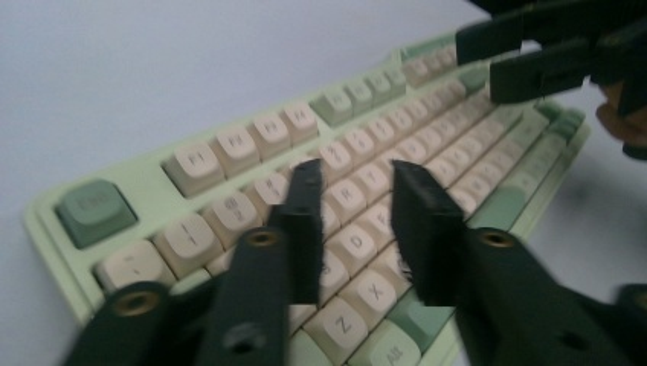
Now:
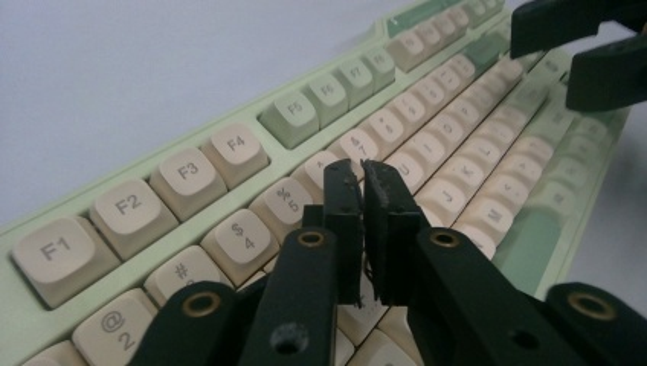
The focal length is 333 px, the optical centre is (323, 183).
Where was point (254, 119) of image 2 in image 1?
[307, 105]
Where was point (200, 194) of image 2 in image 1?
[277, 143]
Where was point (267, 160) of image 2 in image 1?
[317, 132]
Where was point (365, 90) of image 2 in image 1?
[385, 95]
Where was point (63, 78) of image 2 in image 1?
[159, 72]
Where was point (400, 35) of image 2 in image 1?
[410, 61]
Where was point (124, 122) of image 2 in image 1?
[203, 106]
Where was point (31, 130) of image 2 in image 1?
[139, 104]
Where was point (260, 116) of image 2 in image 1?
[311, 103]
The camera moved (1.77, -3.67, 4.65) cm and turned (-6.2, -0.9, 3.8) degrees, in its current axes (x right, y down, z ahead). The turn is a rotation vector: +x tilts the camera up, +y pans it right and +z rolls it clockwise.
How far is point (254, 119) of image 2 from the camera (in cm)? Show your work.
Same point in image 1: (307, 105)
Lens distortion: small
With the camera's turn undone = (307, 105) rotated by (6.2, 0.9, -3.8) degrees = (305, 67)
Disparity in y = 67 − 119 = -52 px
Pixels from centre = 67 − 183 = -116 px
Depth = (focal length × move down − pixels from centre × move ahead) / disparity = (333 × (-3.67) − (-116) × 4.65) / (-52) = (-1222.11 − (-539.4)) / (-52) = -682.71 / (-52) = 13.1 cm
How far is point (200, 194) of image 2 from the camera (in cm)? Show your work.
Same point in image 1: (277, 143)
Lens distortion: small
With the camera's turn undone = (277, 143) rotated by (6.2, 0.9, -3.8) degrees = (278, 109)
Disparity in y = 109 − 194 = -85 px
Pixels from centre = 109 − 183 = -74 px
Depth = (focal length × move down − pixels from centre × move ahead) / disparity = (333 × (-3.67) − (-74) × 4.65) / (-85) = (-1222.11 − (-344.1)) / (-85) = -878.01 / (-85) = 10.3 cm
